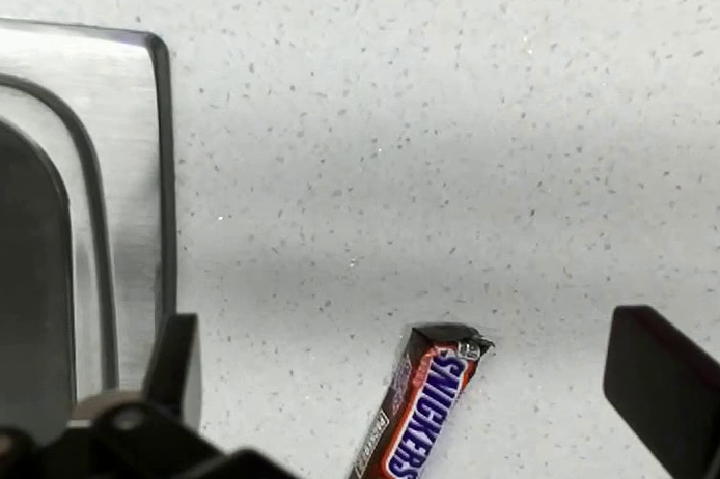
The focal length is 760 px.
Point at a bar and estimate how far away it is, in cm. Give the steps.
Position in the image: (421, 411)
Opposite edges: (382, 403), (440, 434)
Span in pixels = √((440 - 382)² + (434 - 403)²) = 66 px
Real span ≈ 3.1 cm
Distance from the camera = focal length · real span / span in pixels = 760 · 3.1 / 66 = 35.7 cm
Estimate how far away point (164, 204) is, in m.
0.347
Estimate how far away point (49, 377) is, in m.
0.525
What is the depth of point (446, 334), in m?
0.356
